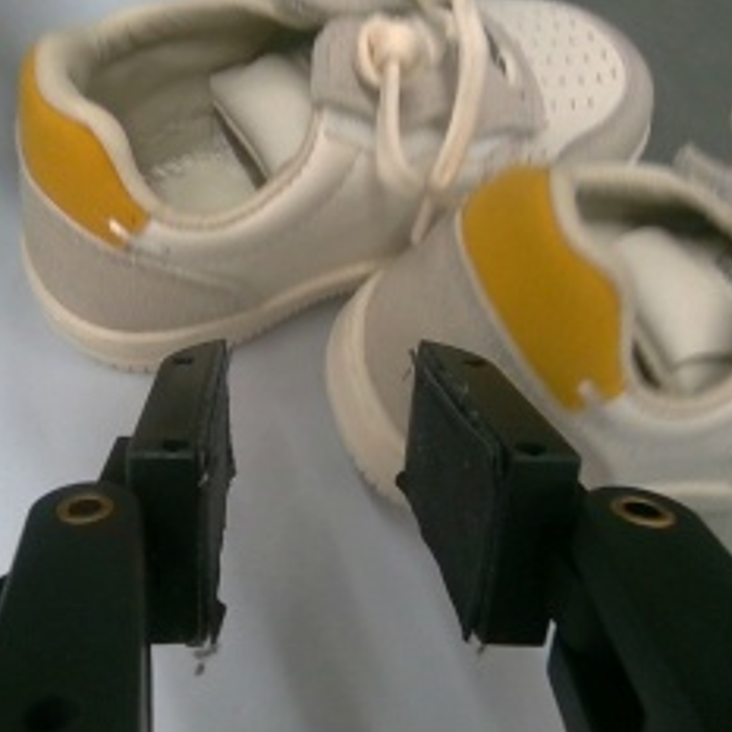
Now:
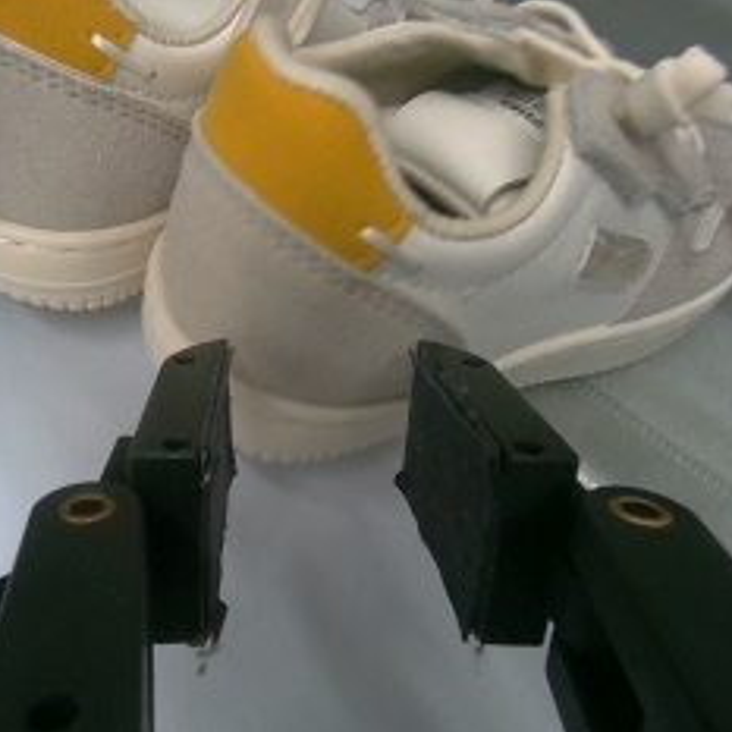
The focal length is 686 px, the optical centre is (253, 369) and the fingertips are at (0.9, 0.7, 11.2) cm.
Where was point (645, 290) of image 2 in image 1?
out of view
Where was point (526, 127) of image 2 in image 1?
out of view
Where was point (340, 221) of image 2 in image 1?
[567, 370]
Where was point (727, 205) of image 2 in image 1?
out of view
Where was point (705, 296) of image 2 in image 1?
out of view
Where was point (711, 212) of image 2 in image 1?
out of view
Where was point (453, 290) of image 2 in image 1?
[630, 444]
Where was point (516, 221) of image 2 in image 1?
[707, 406]
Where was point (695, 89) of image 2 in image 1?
out of view
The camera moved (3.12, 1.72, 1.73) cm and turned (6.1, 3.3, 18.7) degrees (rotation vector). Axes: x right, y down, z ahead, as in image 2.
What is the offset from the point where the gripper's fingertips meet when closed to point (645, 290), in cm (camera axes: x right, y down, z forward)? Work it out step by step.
Same point in image 1: out of view, so can't triangulate
Depth by eye ≈ 13.7 cm
Right of the camera = (x - centre x) × depth / focal length = (645 - 253) × 13.7 / 686 = 7.8 cm
Down from the camera = (y - centre y) × depth / focal length = (290 - 369) × 13.7 / 686 = -1.6 cm
Offset = (right, down, depth) - fingertips = (7.8, -1.6, 13.7) - (0.9, 0.7, 11.2) = (6.9, -2.3, 2.5) cm
Is that point where the fingertips would close? no
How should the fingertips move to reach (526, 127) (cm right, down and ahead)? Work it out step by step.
Same point in image 1: out of view, so can't triangulate
Depth by eye ≈ 12.4 cm
Right of the camera = (x - centre x) × depth / focal length = (526 - 253) × 12.4 / 686 = 4.9 cm
Down from the camera = (y - centre y) × depth / focal length = (127 - 369) × 12.4 / 686 = -4.4 cm
Offset = (right, down, depth) - fingertips = (4.9, -4.4, 12.4) - (0.9, 0.7, 11.2) = (4.0, -5.1, 1.2) cm
Is that point where the fingertips would close? no
